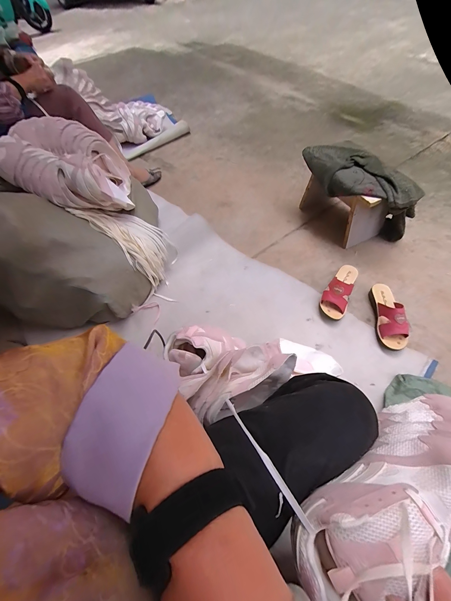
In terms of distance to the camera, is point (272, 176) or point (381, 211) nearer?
point (381, 211)

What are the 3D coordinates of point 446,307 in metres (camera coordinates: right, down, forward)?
(0.739, 0.022, 0.843)

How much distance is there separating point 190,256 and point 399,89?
1.800 metres

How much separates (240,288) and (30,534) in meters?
0.835

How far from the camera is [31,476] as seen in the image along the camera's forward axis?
14.6 centimetres

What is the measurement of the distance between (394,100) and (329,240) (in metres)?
1.290

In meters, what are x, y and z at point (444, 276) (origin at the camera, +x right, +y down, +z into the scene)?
(0.785, -0.085, 0.903)

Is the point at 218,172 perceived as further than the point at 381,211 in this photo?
Yes

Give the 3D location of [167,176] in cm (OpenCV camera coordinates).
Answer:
(-30.4, -65.2, 132.1)

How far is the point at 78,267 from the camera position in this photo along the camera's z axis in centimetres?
75.1

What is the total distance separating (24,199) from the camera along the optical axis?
2.444ft

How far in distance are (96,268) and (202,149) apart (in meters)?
1.008

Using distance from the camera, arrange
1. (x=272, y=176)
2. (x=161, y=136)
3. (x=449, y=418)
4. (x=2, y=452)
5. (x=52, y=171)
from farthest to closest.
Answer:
1. (x=161, y=136)
2. (x=272, y=176)
3. (x=52, y=171)
4. (x=449, y=418)
5. (x=2, y=452)

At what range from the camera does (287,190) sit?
1222 mm

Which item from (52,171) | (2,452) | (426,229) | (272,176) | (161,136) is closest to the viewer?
(2,452)

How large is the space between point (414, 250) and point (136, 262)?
1.024 m

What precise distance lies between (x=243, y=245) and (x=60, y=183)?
66.3cm

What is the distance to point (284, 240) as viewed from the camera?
1.034 m

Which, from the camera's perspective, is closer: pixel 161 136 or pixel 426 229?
pixel 426 229

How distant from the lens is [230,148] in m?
1.425

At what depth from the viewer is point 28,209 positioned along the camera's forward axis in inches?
29.20

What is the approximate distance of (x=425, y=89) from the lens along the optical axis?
1.538 metres

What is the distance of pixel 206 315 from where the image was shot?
0.894 m
